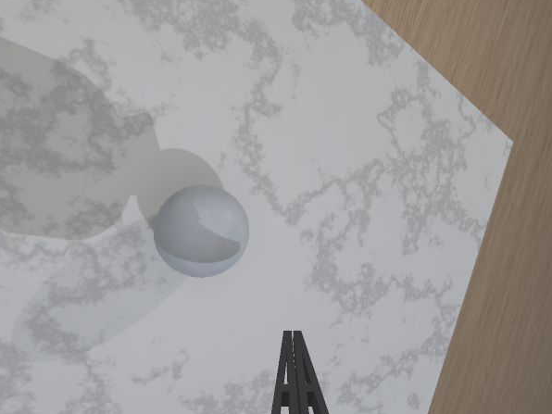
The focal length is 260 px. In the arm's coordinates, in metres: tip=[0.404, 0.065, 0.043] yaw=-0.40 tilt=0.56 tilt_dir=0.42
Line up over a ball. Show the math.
Ball: pixel (201, 231)
Going straight down, the gripper lands at: (234, 271)
Gap right in the picture ≈ -0.035 m
Gap up in the picture ≈ 0.047 m
Picture right, in the arm's axes = (cos(yaw), sin(yaw)) = (cos(-0.40), sin(-0.40)) = (0.921, -0.389)
Picture up, in the arm's axes = (-sin(yaw), cos(yaw)) = (0.389, 0.921)
Move = gap right * picture right + gap up * picture up = -0.035 * (0.921, -0.389) + 0.047 * (0.389, 0.921) = (-0.014, 0.057) m
Goal = tip + move = (0.404, 0.065) + (-0.014, 0.057) = (0.390, 0.122) m
Length of the move = sqrt((-0.014)^2 + 0.057^2) = 0.059 m
Lined up to begin with (within 0.02 m)? 0.059 >= 0.02, so no
